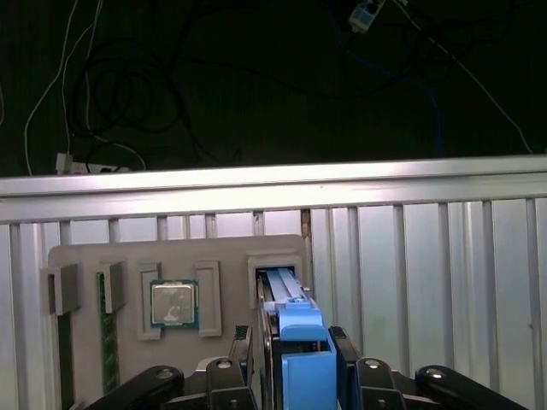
Operator: Suppose the robot is aiming for the processor chip @ <173, 304> but is positioned above the disk by mistake. To fix this, should it move right or left?
Robot: left
Operator: Looking at this photo, which side of the disk holds the processor chip @ <173, 304>, left or right?
Robot: left
Operator: If both were the same real size, which would look bigger in the photo: the disk or the processor chip @ <173, 304>?
Robot: the disk
